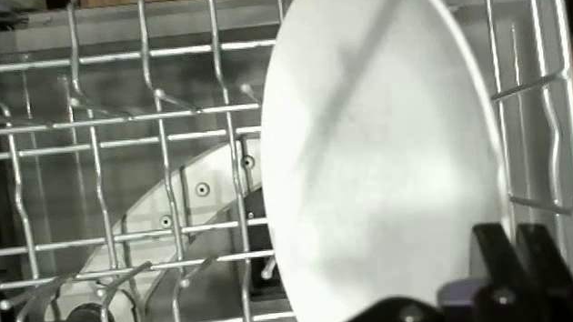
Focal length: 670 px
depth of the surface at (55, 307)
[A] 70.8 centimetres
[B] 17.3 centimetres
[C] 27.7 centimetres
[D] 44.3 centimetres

D

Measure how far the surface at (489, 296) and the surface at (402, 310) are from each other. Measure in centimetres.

1.9 centimetres.

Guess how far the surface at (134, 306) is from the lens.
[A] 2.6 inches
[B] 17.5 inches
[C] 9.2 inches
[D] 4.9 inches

B

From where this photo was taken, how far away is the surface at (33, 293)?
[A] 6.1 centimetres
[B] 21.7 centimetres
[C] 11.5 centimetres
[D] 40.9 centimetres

D

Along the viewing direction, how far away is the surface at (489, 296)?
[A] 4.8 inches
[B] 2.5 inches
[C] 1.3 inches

A

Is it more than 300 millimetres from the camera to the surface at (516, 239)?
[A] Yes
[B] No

B

